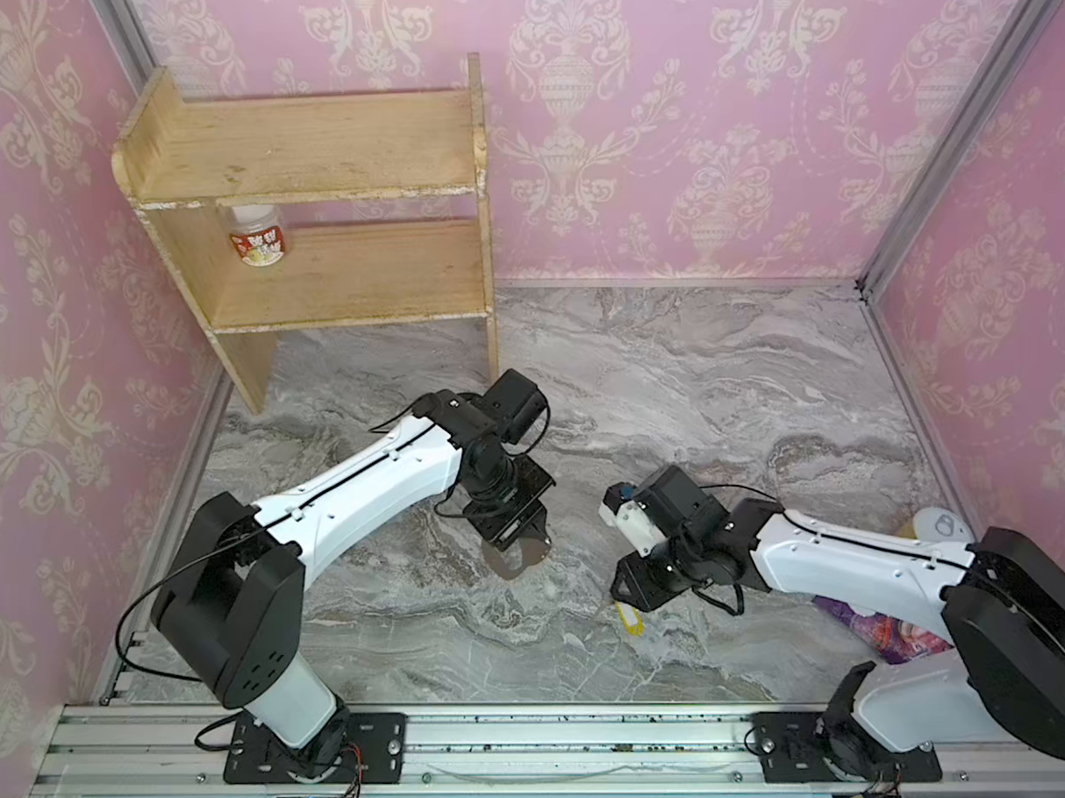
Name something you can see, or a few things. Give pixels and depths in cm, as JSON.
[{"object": "wooden two-tier shelf", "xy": [329, 276], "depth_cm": 95.5}]
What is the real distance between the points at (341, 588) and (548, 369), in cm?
46.6
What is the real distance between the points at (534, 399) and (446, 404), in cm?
11.8
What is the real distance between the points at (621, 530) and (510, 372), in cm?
26.0
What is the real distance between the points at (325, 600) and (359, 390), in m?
0.340
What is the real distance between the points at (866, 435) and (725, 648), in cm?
42.9
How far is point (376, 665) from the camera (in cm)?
81.1
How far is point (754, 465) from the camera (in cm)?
98.7
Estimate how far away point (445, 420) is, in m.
0.599
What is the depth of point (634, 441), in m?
1.017
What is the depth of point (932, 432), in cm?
108.2
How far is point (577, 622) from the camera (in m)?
0.843
